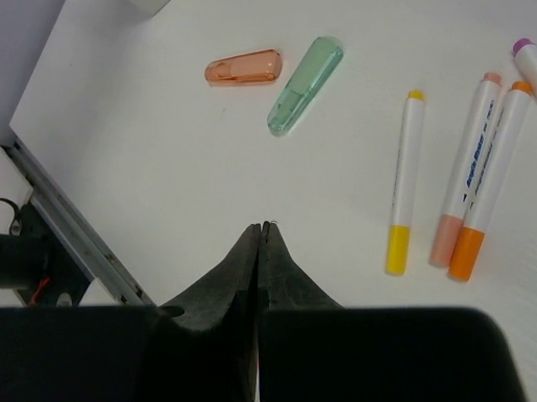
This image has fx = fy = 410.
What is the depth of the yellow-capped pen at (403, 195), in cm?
27.2
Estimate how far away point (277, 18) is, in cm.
37.0
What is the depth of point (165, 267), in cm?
38.6
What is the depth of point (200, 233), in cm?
36.9
